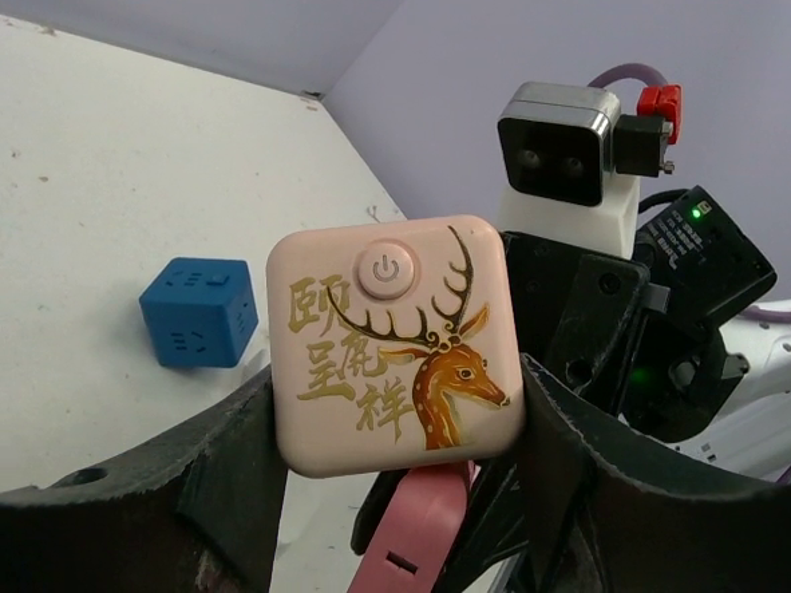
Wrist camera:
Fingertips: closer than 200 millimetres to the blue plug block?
No.

